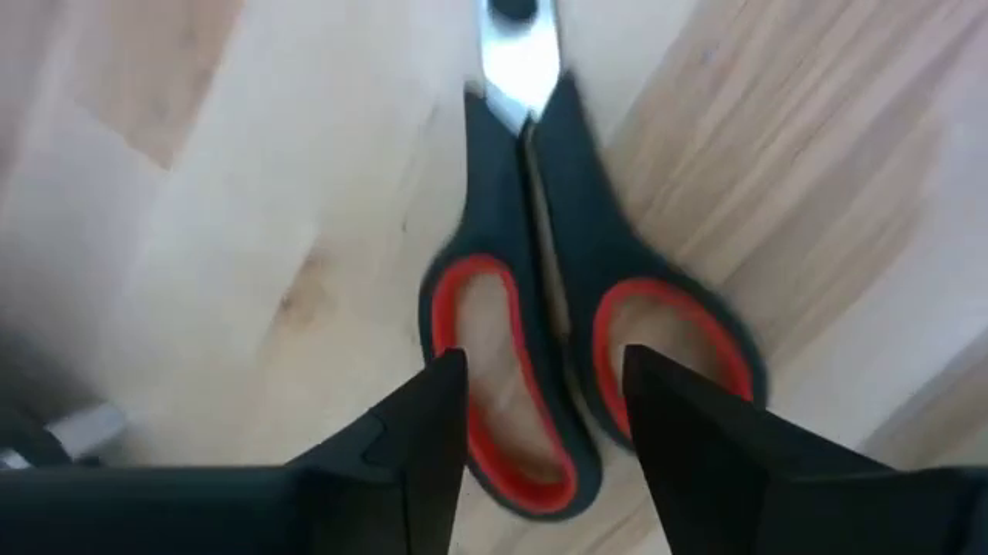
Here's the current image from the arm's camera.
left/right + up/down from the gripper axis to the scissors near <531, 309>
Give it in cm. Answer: It needs 0.2 cm to the left and 0.9 cm up.
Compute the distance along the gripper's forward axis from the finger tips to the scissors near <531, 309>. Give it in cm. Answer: Something like 1.3 cm.
